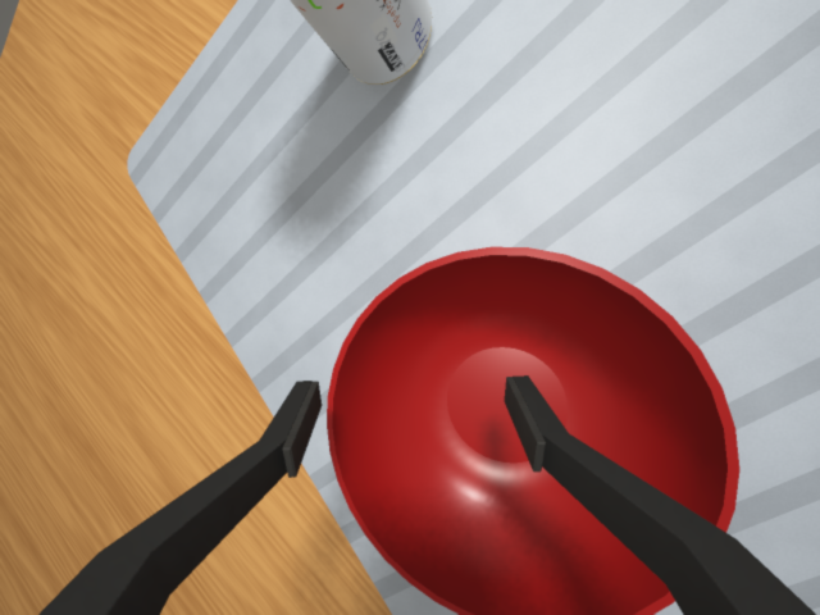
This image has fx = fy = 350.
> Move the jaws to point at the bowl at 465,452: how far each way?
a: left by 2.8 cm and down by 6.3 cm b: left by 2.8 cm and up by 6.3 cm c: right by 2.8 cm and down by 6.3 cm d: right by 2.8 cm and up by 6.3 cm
c
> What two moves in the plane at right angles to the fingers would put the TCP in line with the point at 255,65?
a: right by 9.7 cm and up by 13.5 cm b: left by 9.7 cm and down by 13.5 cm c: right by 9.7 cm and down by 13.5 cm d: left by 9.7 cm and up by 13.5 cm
d
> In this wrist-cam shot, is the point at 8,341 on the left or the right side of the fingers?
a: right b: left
b
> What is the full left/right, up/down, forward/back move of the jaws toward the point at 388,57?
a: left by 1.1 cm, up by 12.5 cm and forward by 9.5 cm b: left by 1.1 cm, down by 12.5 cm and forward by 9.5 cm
a
